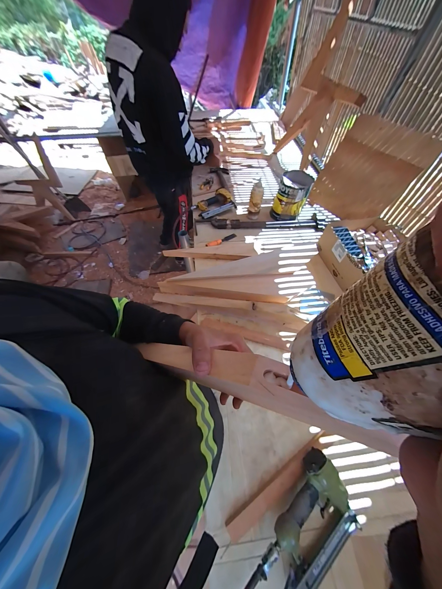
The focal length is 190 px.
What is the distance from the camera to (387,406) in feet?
0.256

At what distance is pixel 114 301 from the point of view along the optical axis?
40.5cm

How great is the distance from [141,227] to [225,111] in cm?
141.7

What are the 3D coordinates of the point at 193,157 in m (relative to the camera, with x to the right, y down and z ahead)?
(-0.144, -0.728, 1.004)

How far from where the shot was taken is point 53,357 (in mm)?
191

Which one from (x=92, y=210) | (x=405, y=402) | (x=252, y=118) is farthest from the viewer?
(x=92, y=210)

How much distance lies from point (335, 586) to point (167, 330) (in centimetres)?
67.5

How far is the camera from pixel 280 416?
55.1 centimetres

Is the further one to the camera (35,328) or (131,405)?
(131,405)

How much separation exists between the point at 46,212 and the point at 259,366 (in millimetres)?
2537

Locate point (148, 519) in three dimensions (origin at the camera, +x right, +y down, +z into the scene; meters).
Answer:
(-0.067, 0.208, 0.174)

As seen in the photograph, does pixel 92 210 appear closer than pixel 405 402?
No

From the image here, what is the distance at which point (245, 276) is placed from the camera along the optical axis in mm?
735

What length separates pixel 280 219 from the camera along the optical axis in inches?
40.39

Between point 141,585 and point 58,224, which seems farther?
point 58,224

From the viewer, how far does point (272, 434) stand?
530 millimetres

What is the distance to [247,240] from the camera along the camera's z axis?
950 mm

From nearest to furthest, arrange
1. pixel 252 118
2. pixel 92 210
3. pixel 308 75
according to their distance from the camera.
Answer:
pixel 308 75, pixel 252 118, pixel 92 210

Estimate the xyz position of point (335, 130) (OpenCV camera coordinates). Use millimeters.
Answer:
(753, -1078, 1242)

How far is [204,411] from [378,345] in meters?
0.336

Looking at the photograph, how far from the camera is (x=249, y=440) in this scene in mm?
531

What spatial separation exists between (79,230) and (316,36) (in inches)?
103.08
